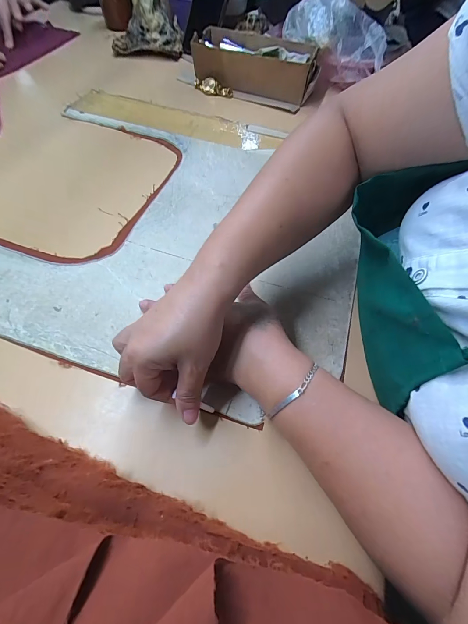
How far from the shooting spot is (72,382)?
27.1 cm

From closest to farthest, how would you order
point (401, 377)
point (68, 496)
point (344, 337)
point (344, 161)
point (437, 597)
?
point (437, 597)
point (68, 496)
point (401, 377)
point (344, 161)
point (344, 337)

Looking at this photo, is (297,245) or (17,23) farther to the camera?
(17,23)

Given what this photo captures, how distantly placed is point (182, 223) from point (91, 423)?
24.9 centimetres

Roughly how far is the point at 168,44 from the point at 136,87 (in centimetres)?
12.5

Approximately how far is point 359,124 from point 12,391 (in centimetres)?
36.8

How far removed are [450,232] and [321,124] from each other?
128 millimetres

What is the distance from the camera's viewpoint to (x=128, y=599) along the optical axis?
11.0cm

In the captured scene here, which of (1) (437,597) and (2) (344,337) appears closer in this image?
(1) (437,597)

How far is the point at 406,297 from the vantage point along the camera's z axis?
0.206 m

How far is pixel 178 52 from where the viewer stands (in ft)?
2.047

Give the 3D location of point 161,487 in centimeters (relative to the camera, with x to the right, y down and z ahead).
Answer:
(-5.7, 13.7, 23.2)

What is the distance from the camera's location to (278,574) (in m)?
0.125

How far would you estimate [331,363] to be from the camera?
0.285m

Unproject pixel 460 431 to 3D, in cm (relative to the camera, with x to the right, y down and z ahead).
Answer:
(12.0, 6.3, 15.7)

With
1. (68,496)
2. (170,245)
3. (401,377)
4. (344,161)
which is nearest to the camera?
(68,496)

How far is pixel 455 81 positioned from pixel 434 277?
0.117 meters

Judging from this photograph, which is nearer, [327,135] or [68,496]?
[68,496]

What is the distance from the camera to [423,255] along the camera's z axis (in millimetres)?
210

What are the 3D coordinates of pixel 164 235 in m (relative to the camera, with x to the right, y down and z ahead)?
(-0.086, -0.094, 0.365)

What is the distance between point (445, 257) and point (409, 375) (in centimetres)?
8.2

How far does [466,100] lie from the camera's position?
177 mm

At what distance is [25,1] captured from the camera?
582 mm
